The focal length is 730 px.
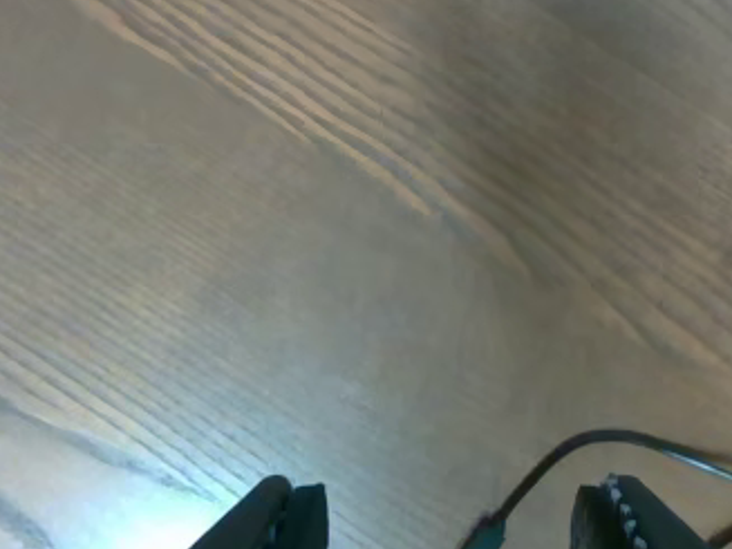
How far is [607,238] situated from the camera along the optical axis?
1.316 ft

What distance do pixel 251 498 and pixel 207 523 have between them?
0.318 meters

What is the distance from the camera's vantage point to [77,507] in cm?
38.1

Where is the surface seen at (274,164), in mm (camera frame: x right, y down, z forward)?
(-48, -60, 404)

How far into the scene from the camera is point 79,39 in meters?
0.412

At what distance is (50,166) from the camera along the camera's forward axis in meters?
0.402

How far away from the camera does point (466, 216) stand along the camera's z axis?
0.402 meters

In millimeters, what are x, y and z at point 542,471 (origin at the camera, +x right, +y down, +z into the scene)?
(95, 106, 384)

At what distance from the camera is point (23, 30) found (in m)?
0.412

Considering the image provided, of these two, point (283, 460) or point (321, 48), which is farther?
point (321, 48)

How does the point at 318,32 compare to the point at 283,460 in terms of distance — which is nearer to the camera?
the point at 283,460

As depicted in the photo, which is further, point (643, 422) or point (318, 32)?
point (318, 32)

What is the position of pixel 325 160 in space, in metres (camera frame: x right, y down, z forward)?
(-0.021, -0.063, 0.405)

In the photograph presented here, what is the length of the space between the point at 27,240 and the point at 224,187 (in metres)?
0.103

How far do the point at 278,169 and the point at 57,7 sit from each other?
0.150 metres

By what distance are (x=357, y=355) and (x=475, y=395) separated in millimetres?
67

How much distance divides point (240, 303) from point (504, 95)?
18.8 centimetres

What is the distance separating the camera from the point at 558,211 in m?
0.403

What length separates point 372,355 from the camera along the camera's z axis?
0.391 m

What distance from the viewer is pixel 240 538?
0.252 feet

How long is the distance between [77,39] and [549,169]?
26.9cm
